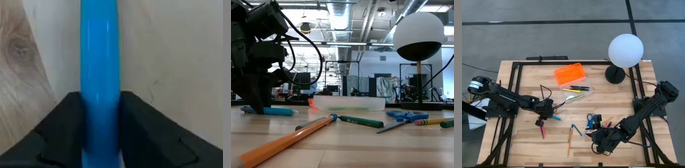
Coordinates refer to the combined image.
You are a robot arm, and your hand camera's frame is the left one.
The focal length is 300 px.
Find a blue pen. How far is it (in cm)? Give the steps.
Position in the image: (97, 25)
Opposite edges: (80, 52), (119, 52)
Size in the image = 119 - 80 = 39 px
Physical size ≈ 1.3 cm
Depth = focal length * physical size / size in the image = 300 * 1.3 / 39 = 10.0 cm
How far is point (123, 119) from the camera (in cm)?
9.1
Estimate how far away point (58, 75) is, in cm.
11.4
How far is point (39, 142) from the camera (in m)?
0.068
